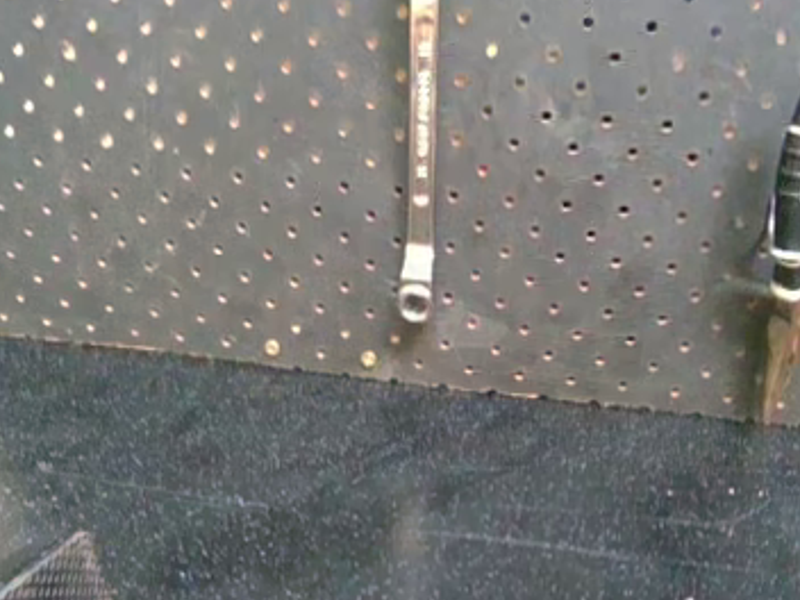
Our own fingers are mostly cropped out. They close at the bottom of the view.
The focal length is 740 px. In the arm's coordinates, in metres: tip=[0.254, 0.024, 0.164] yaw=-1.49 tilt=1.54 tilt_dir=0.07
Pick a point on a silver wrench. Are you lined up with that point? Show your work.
Silver wrench: at (417, 276)
Spot straight below the gripper: below the image
Gap right in the image ≈ -0.021 m
Gap up in the image ≈ 0.236 m
Image right, in the arm's axes = (cos(yaw), sin(yaw)) = (cos(-1.49), sin(-1.49)) = (0.081, -0.997)
Image up, in the arm's axes = (-sin(yaw), cos(yaw)) = (0.997, 0.081)
Move = gap right × image right + gap up × image up = -0.021 × (0.081, -0.997) + 0.236 × (0.997, 0.081) = (0.234, 0.040) m
New position = tip + move = (0.254, 0.024) + (0.234, 0.040) = (0.488, 0.064) m
Distance to move = √(0.234² + 0.040²) = 0.237 m
Lined up (within 0.02 m)? 0.237 ≥ 0.02, so no
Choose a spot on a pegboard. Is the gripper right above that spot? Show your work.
Pegboard: at (128, 48)
Spot straight below the gripper: below the image
Gap right in the image ≈ -0.160 m
Gap up in the image ≈ 0.272 m
Image right, in the arm's axes = (cos(yaw), sin(yaw)) = (cos(-1.49), sin(-1.49)) = (0.081, -0.997)
Image up, in the arm's axes = (-sin(yaw), cos(yaw)) = (0.997, 0.081)
Move = gap right × image right + gap up × image up = -0.160 × (0.081, -0.997) + 0.272 × (0.997, 0.081) = (0.258, 0.182) m
New position = tip + move = (0.254, 0.024) + (0.258, 0.182) = (0.512, 0.206) m
Distance to move = √(0.258² + 0.182²) = 0.316 m
Lined up (within 0.02 m)? 0.316 ≥ 0.02, so no
